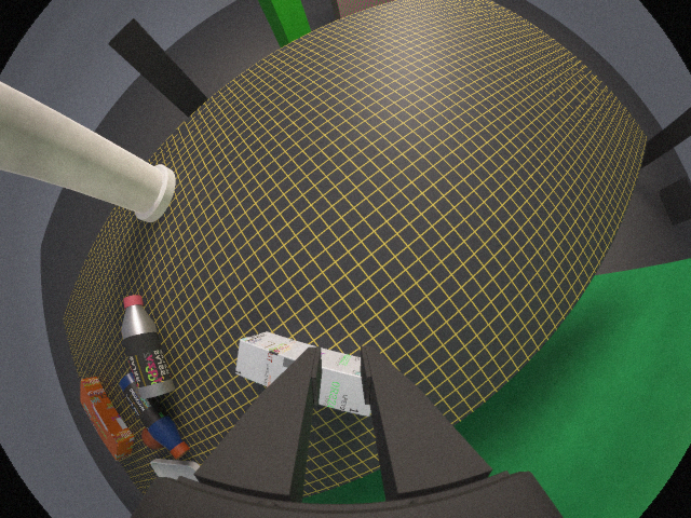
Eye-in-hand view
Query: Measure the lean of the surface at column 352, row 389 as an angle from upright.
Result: 90 deg.
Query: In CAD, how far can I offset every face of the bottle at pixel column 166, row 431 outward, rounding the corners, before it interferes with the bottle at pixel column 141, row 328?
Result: 0.5 inches.
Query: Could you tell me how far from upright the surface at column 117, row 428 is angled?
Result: 1 deg.
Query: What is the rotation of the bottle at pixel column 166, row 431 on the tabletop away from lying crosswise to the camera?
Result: 41 deg.
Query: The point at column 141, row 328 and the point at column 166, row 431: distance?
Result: 5.7 inches.
